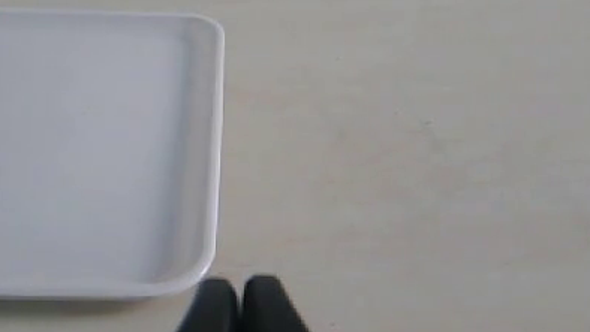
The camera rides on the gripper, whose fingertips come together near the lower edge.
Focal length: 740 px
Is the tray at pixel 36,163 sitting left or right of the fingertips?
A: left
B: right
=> A
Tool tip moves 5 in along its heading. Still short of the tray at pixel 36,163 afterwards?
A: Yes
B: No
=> A
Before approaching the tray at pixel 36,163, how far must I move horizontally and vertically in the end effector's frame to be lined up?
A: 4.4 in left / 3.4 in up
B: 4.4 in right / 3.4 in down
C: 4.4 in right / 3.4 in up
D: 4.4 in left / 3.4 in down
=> D
